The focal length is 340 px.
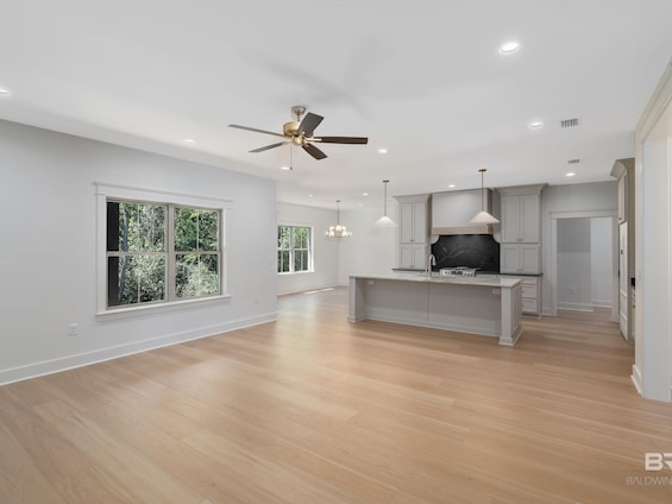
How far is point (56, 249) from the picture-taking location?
398cm

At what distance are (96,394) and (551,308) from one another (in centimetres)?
763

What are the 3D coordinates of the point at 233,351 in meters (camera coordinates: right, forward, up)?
(-1.38, 4.69, -1.34)

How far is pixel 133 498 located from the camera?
76.9 inches

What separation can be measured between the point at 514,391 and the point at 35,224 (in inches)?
209

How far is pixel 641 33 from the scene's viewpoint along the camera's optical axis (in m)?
2.05

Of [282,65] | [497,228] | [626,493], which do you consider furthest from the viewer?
[497,228]

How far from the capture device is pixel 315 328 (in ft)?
19.5

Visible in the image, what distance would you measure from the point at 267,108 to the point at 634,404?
168 inches

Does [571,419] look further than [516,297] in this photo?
No

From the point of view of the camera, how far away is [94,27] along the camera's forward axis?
6.92ft

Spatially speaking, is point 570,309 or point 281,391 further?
point 570,309

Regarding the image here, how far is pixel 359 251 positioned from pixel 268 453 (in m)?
9.71

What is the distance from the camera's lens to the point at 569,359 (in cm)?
421

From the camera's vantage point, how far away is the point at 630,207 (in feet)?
16.1

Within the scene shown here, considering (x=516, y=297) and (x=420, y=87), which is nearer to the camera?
(x=420, y=87)

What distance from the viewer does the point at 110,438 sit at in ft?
8.45

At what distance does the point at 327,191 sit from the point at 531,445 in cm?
654

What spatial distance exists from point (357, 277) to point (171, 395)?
3.80 metres

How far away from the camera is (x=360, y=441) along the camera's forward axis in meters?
2.48

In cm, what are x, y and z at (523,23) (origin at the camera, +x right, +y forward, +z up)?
(110, 198, 134)

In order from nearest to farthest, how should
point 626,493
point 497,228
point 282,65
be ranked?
point 626,493 → point 282,65 → point 497,228

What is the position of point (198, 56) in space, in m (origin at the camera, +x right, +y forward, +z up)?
(-0.95, 2.40, 1.35)
